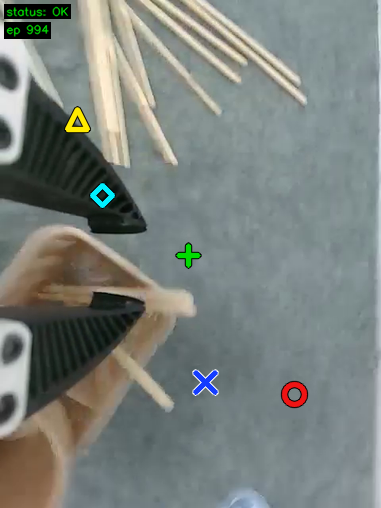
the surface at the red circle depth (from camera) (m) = 0.380
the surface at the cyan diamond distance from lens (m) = 0.110
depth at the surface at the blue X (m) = 0.355
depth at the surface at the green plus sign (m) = 0.345
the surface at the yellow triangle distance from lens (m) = 0.316
